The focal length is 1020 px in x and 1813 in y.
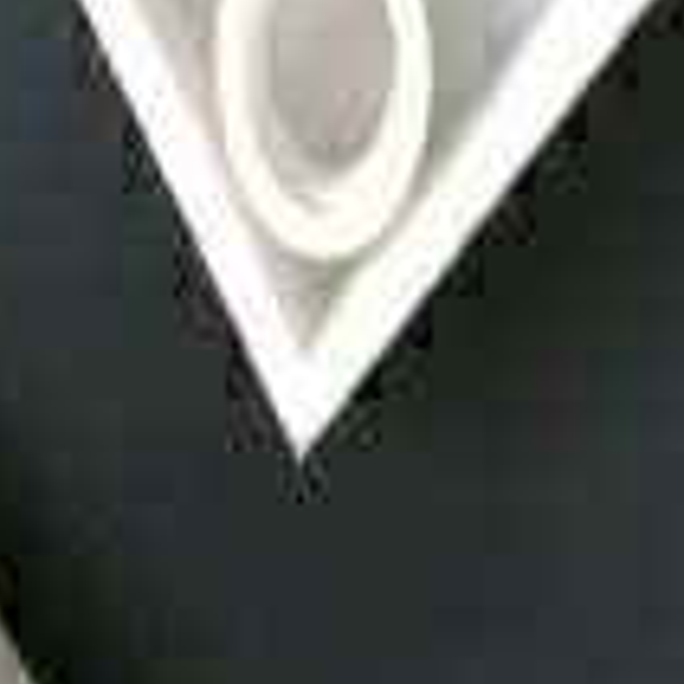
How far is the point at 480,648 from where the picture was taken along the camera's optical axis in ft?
0.658

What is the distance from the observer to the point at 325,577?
0.200 meters

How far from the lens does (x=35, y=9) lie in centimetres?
18.8

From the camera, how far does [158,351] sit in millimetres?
196

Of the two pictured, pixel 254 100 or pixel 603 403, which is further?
pixel 603 403

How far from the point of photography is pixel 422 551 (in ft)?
0.651

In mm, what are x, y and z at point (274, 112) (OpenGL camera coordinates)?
(-12, 23, -182)

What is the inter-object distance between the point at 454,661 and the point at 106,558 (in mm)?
69

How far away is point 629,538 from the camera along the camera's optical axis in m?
0.195

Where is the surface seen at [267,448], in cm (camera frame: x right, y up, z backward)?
(-1.4, -1.2, -19.7)

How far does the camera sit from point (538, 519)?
196 millimetres

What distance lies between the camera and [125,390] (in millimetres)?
197

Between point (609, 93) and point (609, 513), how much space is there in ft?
0.150

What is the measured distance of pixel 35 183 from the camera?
0.632ft

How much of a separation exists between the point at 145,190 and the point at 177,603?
1.80 inches

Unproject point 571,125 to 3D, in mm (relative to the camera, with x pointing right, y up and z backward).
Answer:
(42, 22, -185)

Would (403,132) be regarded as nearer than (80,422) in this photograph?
Yes

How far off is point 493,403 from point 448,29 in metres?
0.041

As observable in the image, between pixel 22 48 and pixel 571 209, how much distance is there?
10.0cm

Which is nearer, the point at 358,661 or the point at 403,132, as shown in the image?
the point at 403,132

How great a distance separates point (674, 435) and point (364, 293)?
6.8 centimetres
